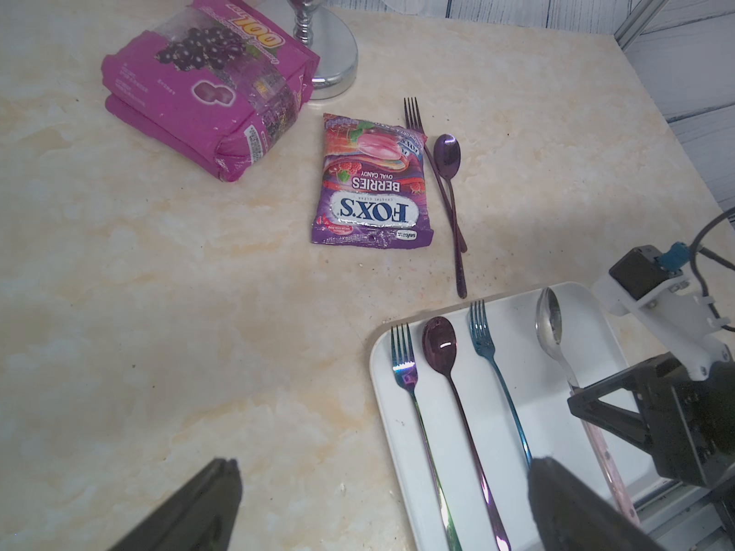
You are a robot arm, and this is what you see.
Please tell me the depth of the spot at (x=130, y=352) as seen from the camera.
25.0 cm

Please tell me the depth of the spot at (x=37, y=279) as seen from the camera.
25.2 cm

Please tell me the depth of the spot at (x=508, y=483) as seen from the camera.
28.4 cm

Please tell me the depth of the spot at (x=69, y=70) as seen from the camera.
32.3 cm

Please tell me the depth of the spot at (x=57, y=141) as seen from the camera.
29.5 cm

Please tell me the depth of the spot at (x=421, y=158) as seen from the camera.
35.6 cm

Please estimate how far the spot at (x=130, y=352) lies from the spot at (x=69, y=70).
28.8 cm

